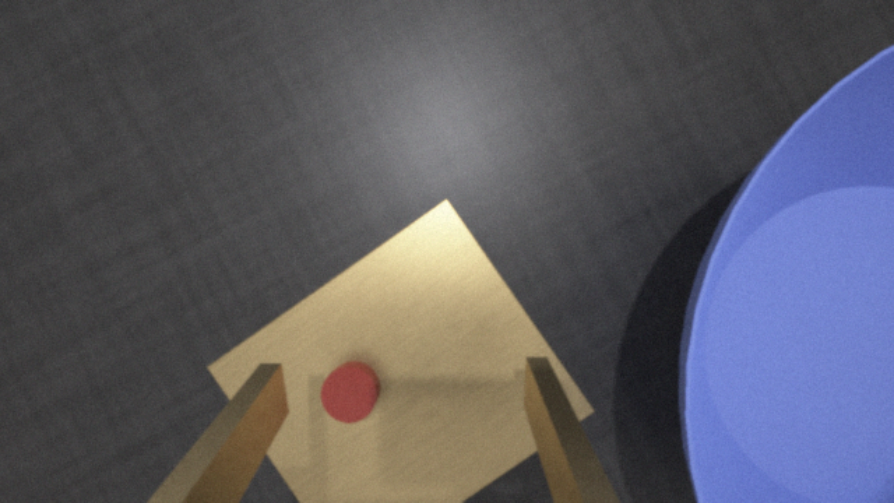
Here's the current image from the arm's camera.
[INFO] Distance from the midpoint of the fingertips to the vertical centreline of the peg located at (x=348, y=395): 3.0cm
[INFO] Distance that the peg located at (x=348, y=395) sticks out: 0.8cm
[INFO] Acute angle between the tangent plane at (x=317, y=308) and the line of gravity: 90 deg
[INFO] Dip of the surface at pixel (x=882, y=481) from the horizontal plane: 0 deg
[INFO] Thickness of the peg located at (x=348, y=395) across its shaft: 2.2cm
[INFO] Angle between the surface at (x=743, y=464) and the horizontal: 47 deg
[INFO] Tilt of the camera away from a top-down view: 1 deg
